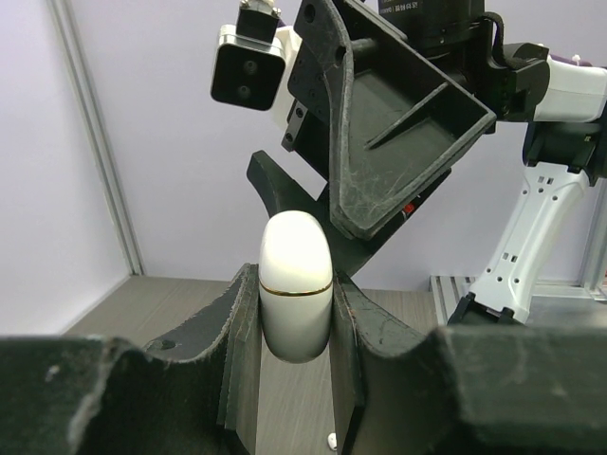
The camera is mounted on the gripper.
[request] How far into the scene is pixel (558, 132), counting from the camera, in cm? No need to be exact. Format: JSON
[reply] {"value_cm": 44}
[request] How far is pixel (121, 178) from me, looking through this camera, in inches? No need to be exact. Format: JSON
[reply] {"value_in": 34}
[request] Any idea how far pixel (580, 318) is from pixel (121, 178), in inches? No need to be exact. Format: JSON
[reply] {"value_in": 39}
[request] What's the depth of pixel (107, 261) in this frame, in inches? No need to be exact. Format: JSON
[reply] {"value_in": 35}
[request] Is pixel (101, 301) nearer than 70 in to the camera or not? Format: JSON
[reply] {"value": true}
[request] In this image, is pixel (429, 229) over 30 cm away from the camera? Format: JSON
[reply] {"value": true}
